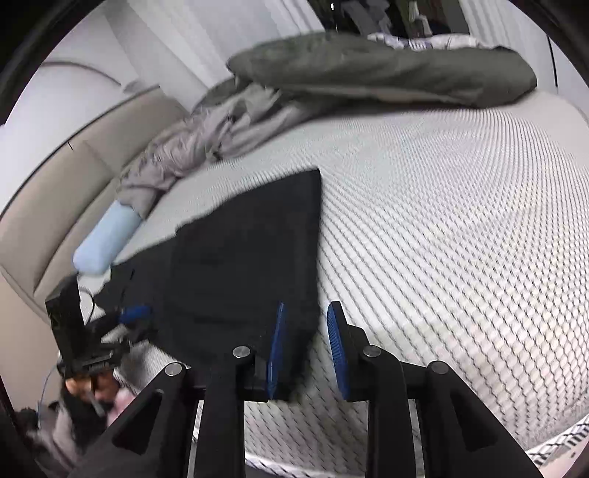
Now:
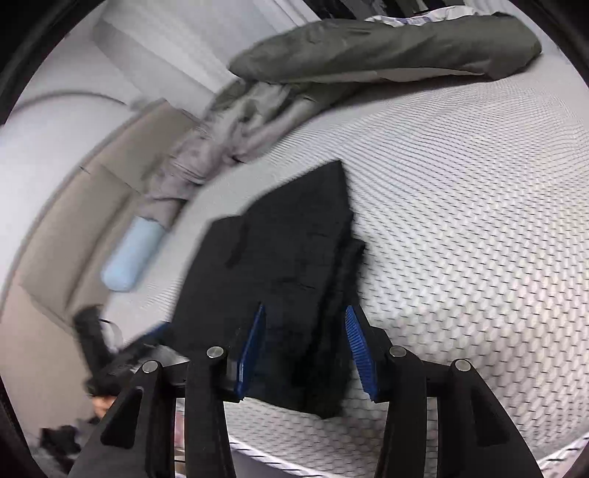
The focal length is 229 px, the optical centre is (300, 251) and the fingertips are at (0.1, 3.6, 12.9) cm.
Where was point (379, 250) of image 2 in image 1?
[346, 256]
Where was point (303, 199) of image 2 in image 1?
[279, 201]
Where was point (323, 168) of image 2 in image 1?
[300, 175]
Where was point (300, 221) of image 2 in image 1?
[275, 221]
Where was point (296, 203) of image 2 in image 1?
[272, 204]
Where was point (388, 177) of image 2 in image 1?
[361, 189]
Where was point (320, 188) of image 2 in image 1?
[295, 192]
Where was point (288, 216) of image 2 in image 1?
[264, 215]
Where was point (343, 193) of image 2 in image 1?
[317, 200]
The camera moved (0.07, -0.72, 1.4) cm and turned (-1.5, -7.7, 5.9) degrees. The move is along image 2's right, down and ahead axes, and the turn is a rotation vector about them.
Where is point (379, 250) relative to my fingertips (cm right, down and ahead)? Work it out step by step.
Same point in image 1: (346, 256)
Lens distortion: small
Corrected for the turn = (346, 256) rotated by (1.5, 7.7, -5.9) degrees = (379, 244)
Parallax in y = 244 - 250 = -6 px, too small to triangulate
Depth ≈ 20.2 cm
Right of the camera ≈ 7.3 cm
Down from the camera ≈ -0.1 cm
From the fingertips = (right, down, depth) - fingertips = (7.3, -0.1, 20.2) - (0.1, 3.6, 12.9) = (7.2, -3.7, 7.3) cm
Between the fingers? no
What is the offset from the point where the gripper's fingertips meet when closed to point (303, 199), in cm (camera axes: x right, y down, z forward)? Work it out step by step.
Same point in image 1: (279, 201)
Lens distortion: small
Corrected for the turn = (279, 201) rotated by (1.5, 7.7, -5.9) degrees = (304, 196)
Parallax in y = 196 - 199 = -3 px, too small to triangulate
Depth ≈ 29.6 cm
Right of the camera = (x - centre x) × depth / focal length = (303 - 300) × 29.6 / 229 = 0.4 cm
Down from the camera = (y - centre y) × depth / focal length = (199 - 251) × 29.6 / 229 = -6.7 cm
From the fingertips = (right, down, depth) - fingertips = (0.4, -6.7, 29.6) - (0.1, 3.6, 12.9) = (0.3, -10.3, 16.7) cm
Between the fingers? no
